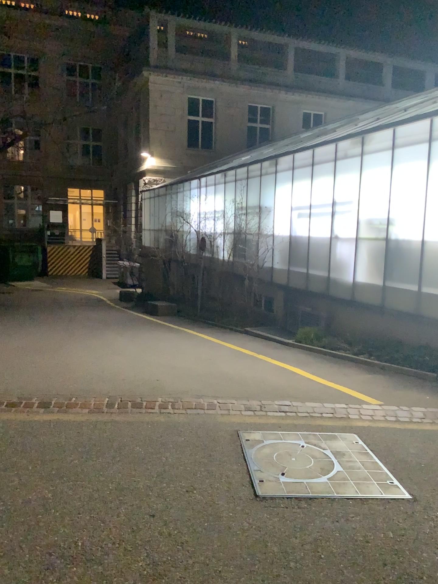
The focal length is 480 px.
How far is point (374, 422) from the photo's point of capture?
459 centimetres

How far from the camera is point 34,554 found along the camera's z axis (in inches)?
100

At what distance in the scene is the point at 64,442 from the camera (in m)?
3.91

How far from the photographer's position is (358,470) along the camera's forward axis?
365 cm

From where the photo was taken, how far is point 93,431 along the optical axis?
417 cm

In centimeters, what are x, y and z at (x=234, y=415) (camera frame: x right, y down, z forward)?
(16, 125, 467)

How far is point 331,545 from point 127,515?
121 centimetres

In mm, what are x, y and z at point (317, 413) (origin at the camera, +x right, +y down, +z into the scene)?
(969, 1246, 4738)

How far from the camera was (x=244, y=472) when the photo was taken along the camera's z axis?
3.56m

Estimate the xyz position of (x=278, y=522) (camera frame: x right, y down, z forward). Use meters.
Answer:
(0.37, 1.44, 2.94)

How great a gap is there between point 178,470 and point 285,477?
78 cm

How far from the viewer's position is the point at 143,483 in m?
3.33

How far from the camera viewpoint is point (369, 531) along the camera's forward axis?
2.91 m

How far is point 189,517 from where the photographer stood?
2.95m
